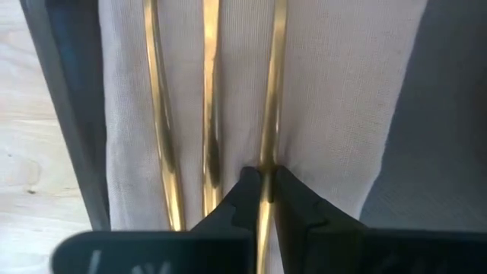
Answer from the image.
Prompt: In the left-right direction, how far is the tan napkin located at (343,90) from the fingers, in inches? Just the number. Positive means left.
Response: -1.1

